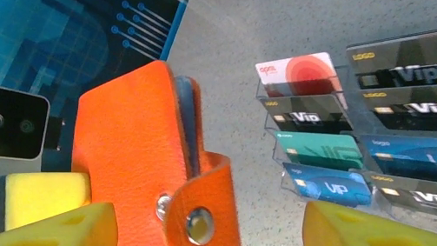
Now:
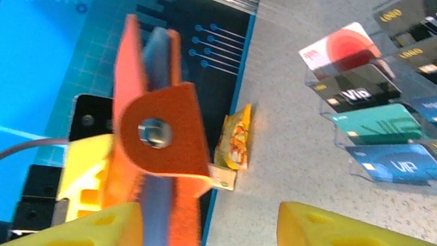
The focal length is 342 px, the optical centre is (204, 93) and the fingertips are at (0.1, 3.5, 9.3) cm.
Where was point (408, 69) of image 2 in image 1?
[363, 105]
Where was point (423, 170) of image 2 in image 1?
[353, 194]
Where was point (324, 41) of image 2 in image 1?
[286, 61]
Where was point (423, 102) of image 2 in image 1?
[373, 139]
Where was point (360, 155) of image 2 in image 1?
[296, 172]
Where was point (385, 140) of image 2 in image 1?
[323, 162]
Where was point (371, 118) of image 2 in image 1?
[316, 142]
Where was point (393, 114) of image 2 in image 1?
[340, 143]
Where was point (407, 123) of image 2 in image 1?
[350, 152]
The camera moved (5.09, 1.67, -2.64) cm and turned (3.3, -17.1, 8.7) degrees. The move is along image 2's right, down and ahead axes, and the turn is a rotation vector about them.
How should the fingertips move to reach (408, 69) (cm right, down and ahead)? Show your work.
Same point in image 1: (363, 105)
Lens distortion: small
With the camera's turn undone = (363, 105) rotated by (-3.3, 17.1, -8.7) degrees = (514, 91)
Disparity in x = 514 - 408 = 106 px
Pixels from centre = 514 - 204 = 310 px
Depth = (focal length × move right - pixels from centre × move ahead) / disparity = (342 × 5.09 - 310 × (-2.64)) / 106 = (1740.78 - (-818.4)) / 106 = 2559.18 / 106 = 24.1 cm
Right of the camera ≈ 14.5 cm
Down from the camera ≈ -1.7 cm
Offset = (right, down, depth) - fingertips = (14.5, -1.7, 24.1) - (0.1, 3.5, 9.3) = (14.4, -5.2, 14.8) cm
Would closing now pinch that exact spot? no
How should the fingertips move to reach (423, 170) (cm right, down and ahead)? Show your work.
Same point in image 1: (353, 194)
Lens distortion: small
With the camera's turn undone = (353, 194) rotated by (-3.3, 17.1, -8.7) degrees = (523, 202)
Disparity in x = 523 - 423 = 100 px
Pixels from centre = 523 - 204 = 319 px
Depth = (focal length × move right - pixels from centre × move ahead) / disparity = (342 × 5.09 - 319 × (-2.64)) / 100 = (1740.78 - (-842.16)) / 100 = 2582.94 / 100 = 25.8 cm
Right of the camera ≈ 16.8 cm
Down from the camera ≈ 6.0 cm
Offset = (right, down, depth) - fingertips = (16.8, 6.0, 25.8) - (0.1, 3.5, 9.3) = (16.7, 2.5, 16.5) cm
Would closing now pinch that exact spot? no
